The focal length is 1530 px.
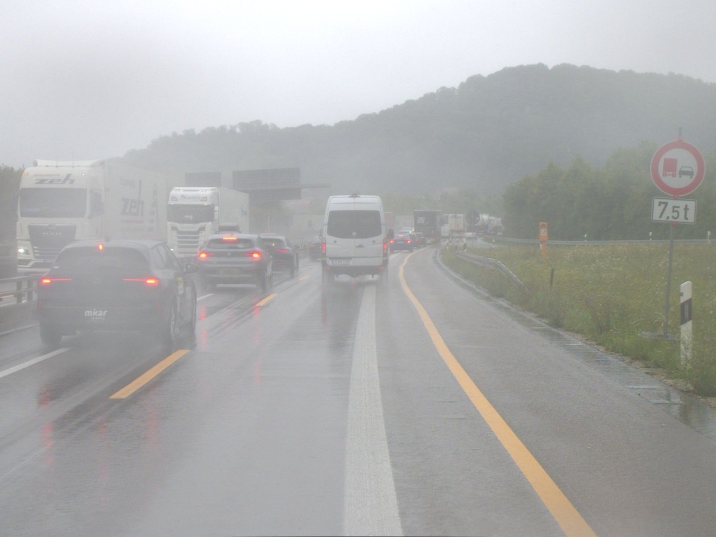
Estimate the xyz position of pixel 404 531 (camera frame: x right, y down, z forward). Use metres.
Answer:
(0.24, 1.36, 7.96)

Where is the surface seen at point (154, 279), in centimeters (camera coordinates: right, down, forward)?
(-258, 15, 1941)

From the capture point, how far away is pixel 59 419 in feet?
62.9

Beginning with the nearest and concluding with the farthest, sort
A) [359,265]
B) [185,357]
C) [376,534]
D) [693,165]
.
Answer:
1. [376,534]
2. [185,357]
3. [693,165]
4. [359,265]

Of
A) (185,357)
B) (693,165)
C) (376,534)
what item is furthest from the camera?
(693,165)

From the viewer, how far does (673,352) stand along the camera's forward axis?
1844 cm

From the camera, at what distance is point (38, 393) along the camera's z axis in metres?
19.1

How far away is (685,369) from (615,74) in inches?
178

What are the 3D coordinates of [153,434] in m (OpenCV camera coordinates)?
(-2.57, 2.07, 19.24)

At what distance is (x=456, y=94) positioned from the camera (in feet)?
67.9

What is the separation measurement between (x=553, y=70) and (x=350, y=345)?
24351 millimetres

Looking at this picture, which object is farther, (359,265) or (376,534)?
(359,265)

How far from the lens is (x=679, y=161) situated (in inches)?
800

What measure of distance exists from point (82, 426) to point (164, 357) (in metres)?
1.34

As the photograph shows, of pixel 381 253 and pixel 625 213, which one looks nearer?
pixel 625 213

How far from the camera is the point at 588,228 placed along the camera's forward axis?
20631 millimetres

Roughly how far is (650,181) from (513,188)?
1825mm

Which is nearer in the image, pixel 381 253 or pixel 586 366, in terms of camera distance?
pixel 586 366

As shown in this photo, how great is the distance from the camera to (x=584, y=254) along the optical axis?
20.6 metres

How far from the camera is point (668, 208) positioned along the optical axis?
2039 centimetres

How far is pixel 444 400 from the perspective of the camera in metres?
20.8

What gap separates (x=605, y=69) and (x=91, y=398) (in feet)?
26.1

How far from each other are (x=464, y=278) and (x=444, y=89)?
101 inches
